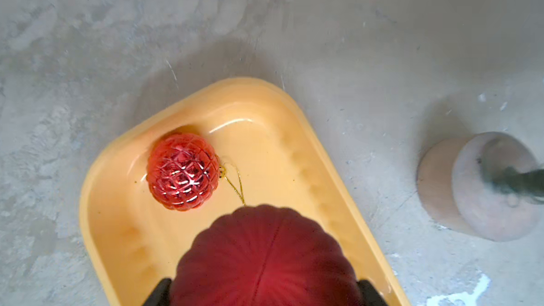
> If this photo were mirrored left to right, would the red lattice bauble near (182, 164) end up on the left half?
no
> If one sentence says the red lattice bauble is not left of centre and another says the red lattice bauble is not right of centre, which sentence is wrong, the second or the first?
the first
